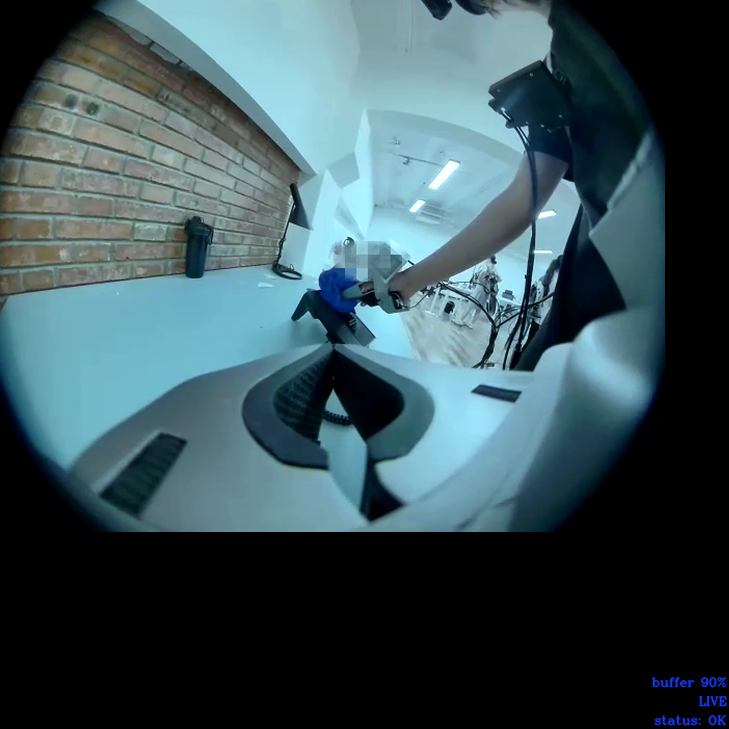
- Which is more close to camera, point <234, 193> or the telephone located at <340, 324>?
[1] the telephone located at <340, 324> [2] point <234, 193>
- 1
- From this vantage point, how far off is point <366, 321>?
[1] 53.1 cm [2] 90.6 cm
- 1
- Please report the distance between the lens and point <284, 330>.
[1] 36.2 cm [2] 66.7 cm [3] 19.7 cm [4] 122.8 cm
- 1
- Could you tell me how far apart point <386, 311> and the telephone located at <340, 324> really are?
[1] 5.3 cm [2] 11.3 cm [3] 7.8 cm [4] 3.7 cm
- 2
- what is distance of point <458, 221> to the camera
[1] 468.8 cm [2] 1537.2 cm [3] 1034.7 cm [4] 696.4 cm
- 1
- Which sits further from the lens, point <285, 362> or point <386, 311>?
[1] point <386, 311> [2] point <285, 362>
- 1
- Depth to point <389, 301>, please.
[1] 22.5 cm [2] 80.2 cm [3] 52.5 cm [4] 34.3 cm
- 4
